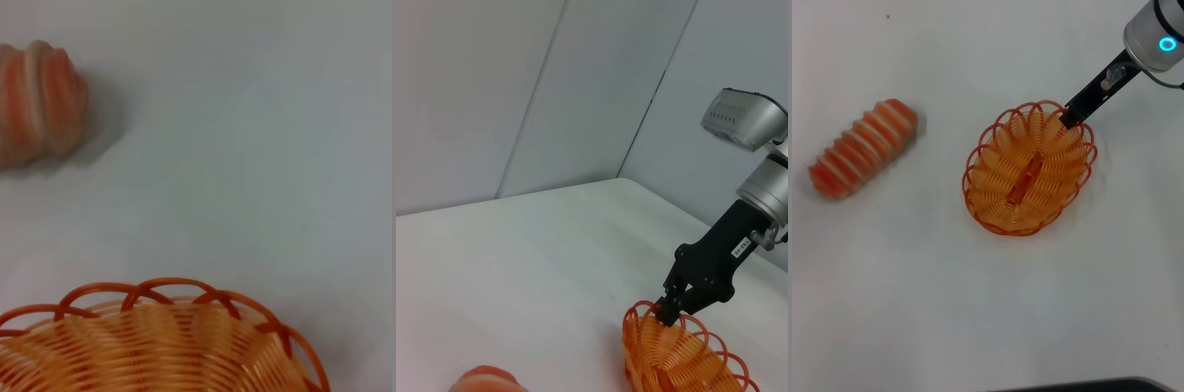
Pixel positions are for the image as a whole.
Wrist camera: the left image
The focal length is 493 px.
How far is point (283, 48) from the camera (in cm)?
27.2
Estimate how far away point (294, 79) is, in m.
0.264
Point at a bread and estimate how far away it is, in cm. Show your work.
Position in the image: (7, 102)
Edge pixels: (15, 48), (15, 165)
Size in the image = 165 - 48 = 117 px
Actual size ≈ 6.0 cm
Depth = focal length · actual size / size in the image = 493 · 6.0 / 117 = 25.3 cm
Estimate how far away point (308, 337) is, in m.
0.218
